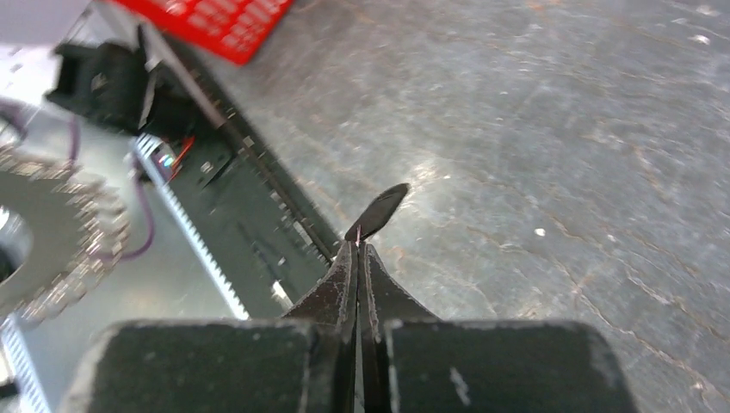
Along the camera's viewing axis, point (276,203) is 42.9 centimetres out.
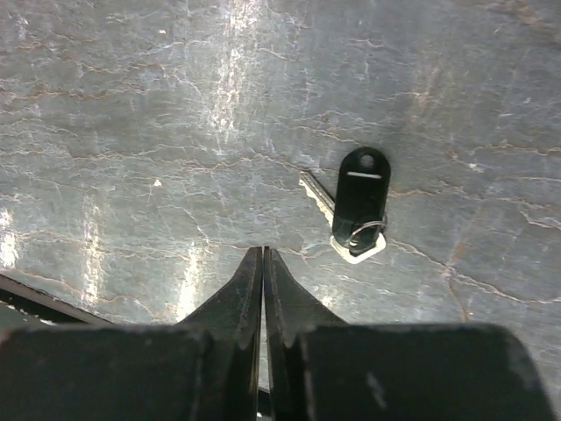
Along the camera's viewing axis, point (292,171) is 17.6 centimetres out.
